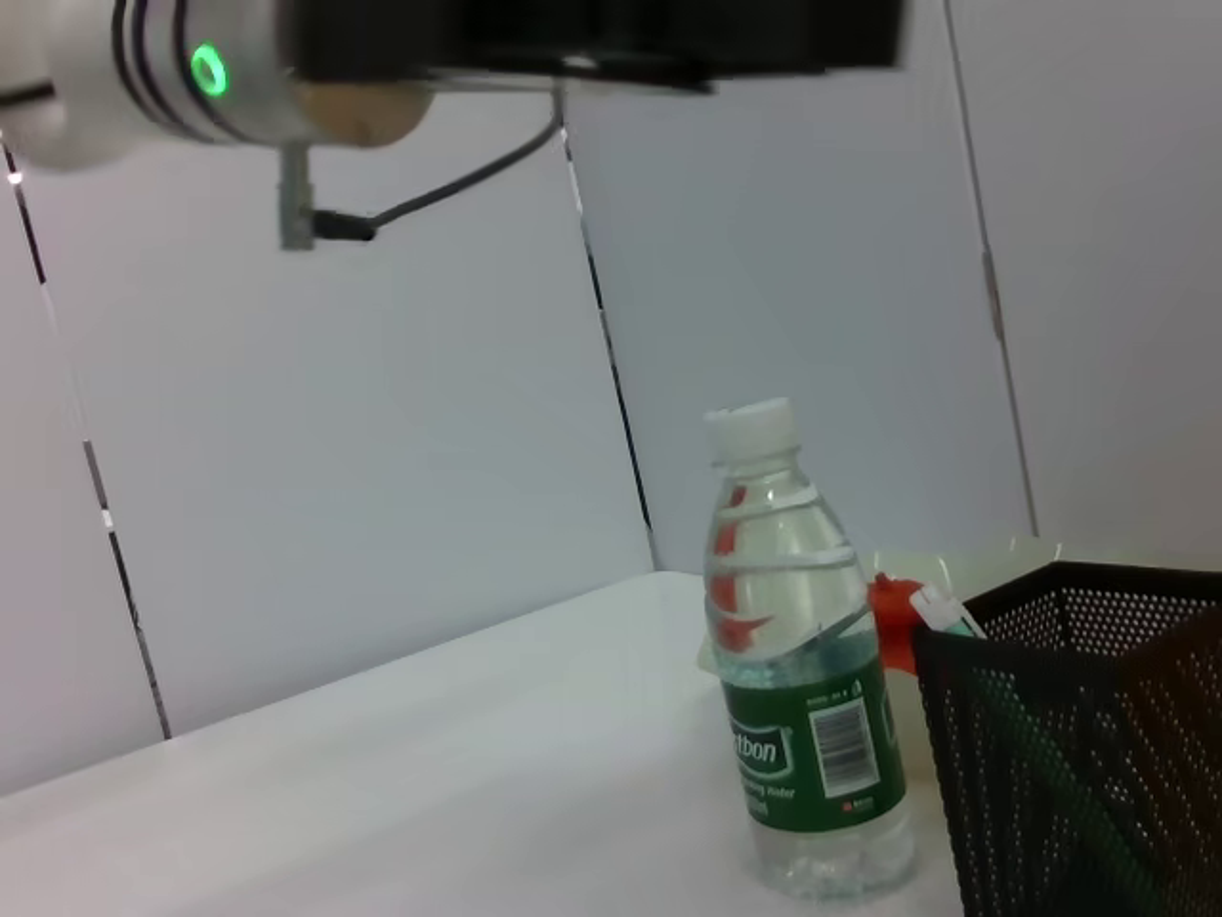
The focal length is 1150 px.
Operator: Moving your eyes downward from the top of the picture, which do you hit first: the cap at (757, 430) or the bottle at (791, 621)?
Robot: the cap
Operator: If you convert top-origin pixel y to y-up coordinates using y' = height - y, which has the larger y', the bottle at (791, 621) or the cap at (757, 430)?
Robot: the cap
